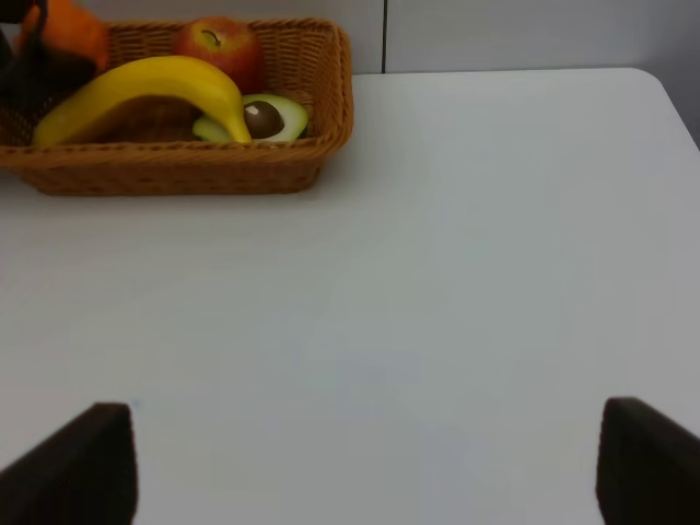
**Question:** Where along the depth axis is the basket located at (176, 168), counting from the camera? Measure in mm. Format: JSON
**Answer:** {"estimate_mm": 473}

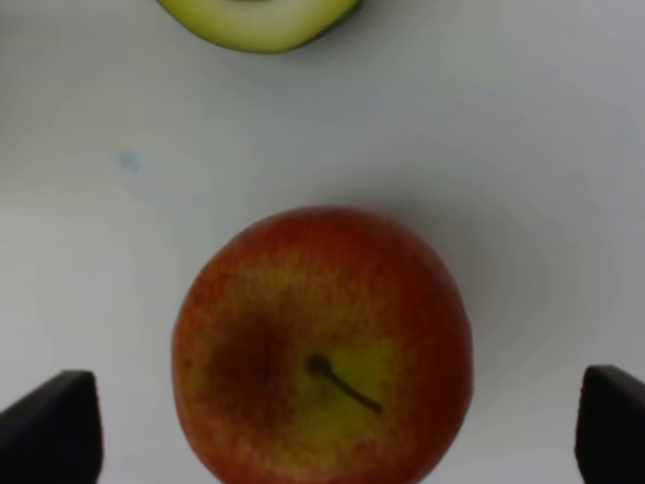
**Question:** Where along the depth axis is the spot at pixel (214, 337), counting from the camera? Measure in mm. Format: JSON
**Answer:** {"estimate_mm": 142}

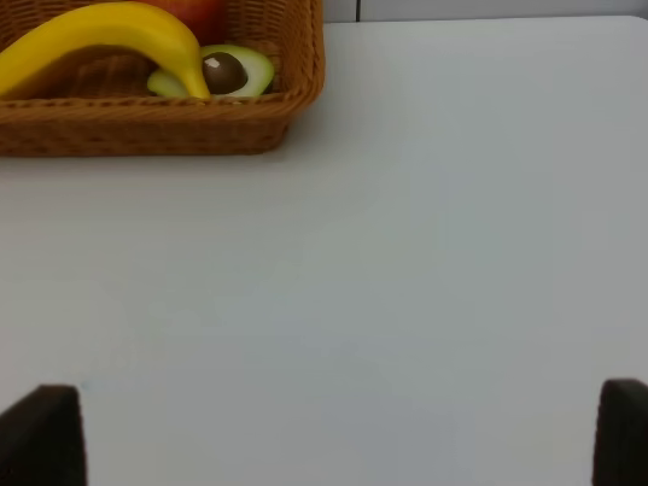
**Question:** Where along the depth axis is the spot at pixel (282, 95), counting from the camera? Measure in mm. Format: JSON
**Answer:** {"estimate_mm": 460}

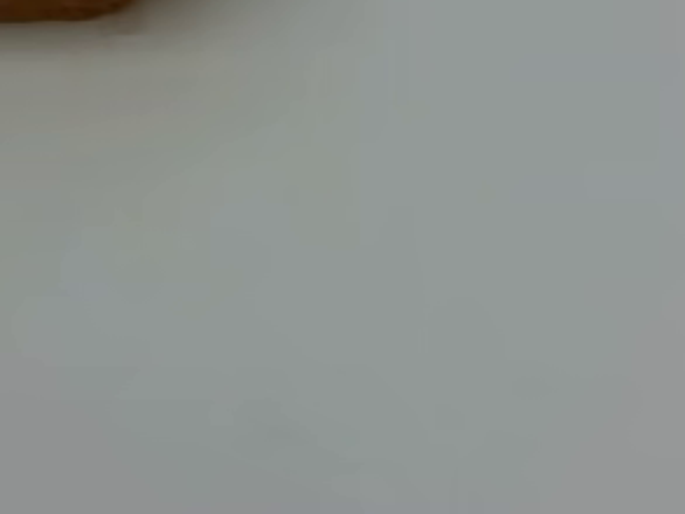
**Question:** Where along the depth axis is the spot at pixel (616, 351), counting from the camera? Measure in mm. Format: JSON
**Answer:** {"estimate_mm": 426}

